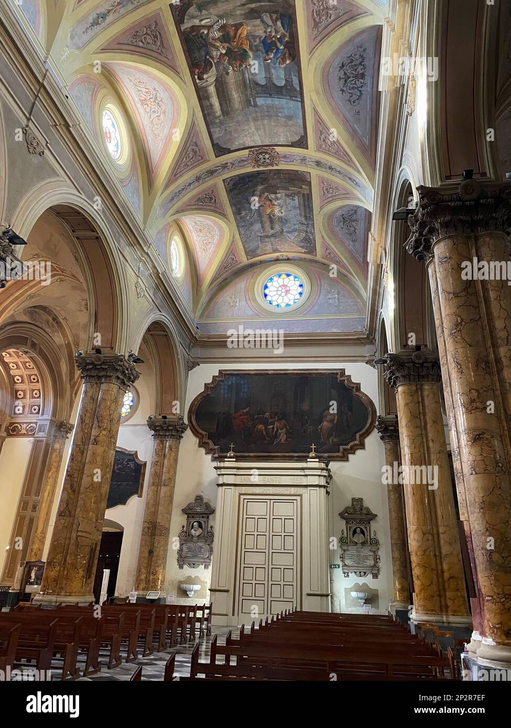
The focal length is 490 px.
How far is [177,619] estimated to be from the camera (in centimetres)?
920

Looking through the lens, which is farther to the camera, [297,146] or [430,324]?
[297,146]

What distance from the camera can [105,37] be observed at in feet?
33.6

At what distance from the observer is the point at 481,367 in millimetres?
5922

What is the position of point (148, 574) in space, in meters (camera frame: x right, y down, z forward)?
(-3.47, 6.81, 15.69)

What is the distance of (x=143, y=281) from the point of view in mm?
14117

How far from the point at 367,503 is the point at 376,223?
8.97 m

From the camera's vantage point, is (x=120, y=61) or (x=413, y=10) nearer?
(x=413, y=10)

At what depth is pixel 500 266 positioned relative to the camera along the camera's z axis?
20.4 ft

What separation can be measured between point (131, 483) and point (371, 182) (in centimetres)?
1308

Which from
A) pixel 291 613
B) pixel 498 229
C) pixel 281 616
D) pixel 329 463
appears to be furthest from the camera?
pixel 329 463

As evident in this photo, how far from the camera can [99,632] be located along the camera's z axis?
6.20 meters

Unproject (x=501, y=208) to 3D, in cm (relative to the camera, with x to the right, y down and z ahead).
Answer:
(324, -204, 638)

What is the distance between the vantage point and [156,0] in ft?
33.9

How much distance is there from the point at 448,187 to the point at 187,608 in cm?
1061

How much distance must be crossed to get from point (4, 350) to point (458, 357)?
1666cm

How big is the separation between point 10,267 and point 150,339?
9.51 meters

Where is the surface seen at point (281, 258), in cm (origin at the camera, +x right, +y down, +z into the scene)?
(108, -436, 2003)

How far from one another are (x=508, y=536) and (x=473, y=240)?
149 inches

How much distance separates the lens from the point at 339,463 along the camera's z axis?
54.6 feet

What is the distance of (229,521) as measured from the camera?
1496 centimetres

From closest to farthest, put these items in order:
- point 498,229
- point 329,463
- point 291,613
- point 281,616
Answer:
point 498,229 < point 281,616 < point 291,613 < point 329,463
